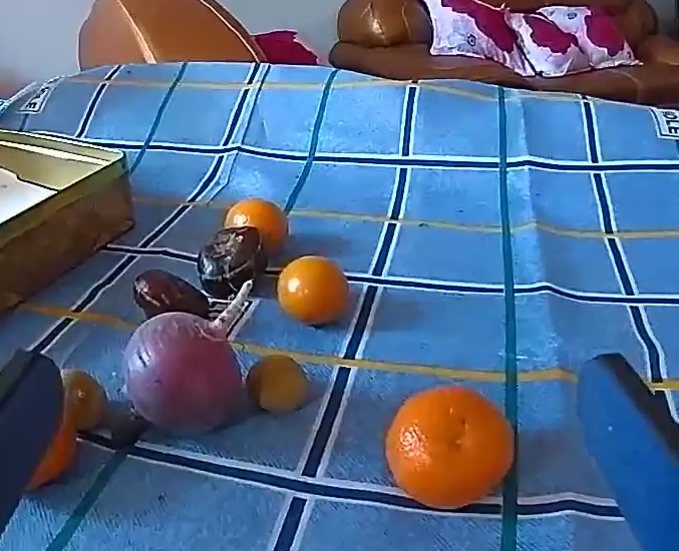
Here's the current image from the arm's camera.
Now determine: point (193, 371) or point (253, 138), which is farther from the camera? point (253, 138)
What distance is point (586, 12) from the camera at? 2744 millimeters
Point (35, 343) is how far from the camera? 299 millimeters
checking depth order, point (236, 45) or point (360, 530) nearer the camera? point (360, 530)
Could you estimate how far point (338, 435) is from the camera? 254 millimeters
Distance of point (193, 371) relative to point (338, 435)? 67 millimeters
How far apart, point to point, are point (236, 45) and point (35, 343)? 1245 millimeters
